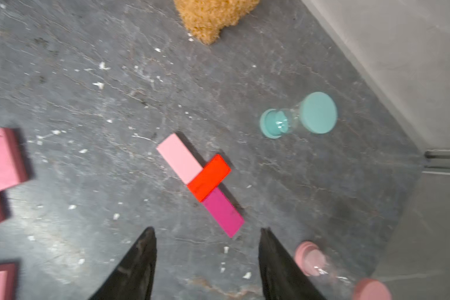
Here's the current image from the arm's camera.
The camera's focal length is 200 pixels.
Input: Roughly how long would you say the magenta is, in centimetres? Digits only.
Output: 6.0
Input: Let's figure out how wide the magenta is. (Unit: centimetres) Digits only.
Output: 2.9
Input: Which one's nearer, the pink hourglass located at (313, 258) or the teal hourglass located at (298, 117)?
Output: teal hourglass
